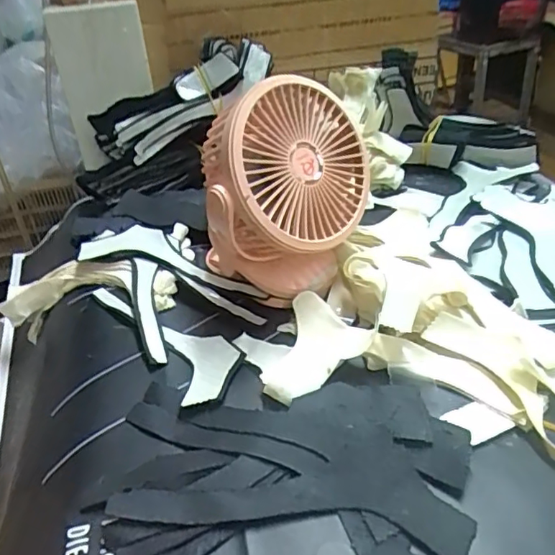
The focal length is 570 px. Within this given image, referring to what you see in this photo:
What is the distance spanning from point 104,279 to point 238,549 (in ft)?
0.94

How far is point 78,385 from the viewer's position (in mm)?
410

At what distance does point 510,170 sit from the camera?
1.947ft

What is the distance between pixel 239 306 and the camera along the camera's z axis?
46.1 cm

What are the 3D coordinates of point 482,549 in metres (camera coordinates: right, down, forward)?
(0.102, 0.136, 0.282)

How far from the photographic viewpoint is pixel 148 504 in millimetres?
306

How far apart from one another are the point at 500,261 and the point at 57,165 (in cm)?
120.1

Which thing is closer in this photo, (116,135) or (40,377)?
(40,377)

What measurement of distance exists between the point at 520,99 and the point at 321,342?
1861mm

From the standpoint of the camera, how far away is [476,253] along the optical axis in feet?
1.56

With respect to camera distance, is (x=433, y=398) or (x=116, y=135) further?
(x=116, y=135)

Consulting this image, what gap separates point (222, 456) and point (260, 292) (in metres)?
0.16

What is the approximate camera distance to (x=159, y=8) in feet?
2.23

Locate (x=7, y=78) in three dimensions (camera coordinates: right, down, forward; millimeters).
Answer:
(-745, -551, 1563)

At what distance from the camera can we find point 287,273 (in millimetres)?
460

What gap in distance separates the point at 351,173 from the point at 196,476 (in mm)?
254

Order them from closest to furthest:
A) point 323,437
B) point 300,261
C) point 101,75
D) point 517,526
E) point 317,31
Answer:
point 517,526, point 323,437, point 300,261, point 101,75, point 317,31

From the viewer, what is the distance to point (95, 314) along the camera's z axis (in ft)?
1.58

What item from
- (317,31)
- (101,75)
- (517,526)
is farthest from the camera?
(317,31)

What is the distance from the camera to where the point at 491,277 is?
464 mm

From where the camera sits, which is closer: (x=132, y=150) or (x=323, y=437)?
(x=323, y=437)

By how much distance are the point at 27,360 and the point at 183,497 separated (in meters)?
0.28

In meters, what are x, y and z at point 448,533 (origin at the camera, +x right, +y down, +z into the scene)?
(0.087, 0.130, 0.288)
